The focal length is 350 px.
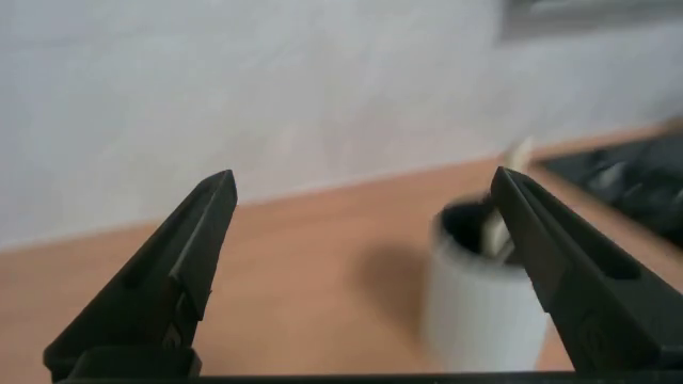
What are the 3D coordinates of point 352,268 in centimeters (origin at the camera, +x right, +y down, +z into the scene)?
(2.4, 12.9, 63.5)

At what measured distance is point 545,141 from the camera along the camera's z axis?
1.098 meters

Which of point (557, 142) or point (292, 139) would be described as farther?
point (557, 142)

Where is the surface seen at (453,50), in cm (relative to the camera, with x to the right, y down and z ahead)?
(27.9, -36.3, 84.5)

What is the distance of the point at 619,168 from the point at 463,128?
0.410 m

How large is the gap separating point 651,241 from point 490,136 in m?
0.474

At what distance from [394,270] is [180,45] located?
0.610 meters

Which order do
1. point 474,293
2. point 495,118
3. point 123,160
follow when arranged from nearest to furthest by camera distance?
point 474,293, point 123,160, point 495,118

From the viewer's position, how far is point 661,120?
1.198 m

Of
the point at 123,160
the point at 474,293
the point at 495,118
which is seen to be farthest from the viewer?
the point at 495,118

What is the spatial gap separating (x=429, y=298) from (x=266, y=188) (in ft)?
1.799

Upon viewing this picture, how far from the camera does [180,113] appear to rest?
2.497 ft

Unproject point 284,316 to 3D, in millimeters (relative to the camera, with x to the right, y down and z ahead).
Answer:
(-88, 189, 551)

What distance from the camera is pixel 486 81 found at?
91.8cm

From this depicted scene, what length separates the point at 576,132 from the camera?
111.3cm

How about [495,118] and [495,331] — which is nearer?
[495,331]

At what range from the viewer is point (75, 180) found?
2.571 ft

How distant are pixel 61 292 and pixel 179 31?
53.6cm

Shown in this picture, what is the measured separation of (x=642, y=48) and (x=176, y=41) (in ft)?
4.178

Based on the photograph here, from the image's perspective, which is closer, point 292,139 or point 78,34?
point 78,34

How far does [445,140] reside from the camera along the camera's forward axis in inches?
38.80

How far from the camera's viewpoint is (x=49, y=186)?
0.778m

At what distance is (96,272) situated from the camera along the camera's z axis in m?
0.650
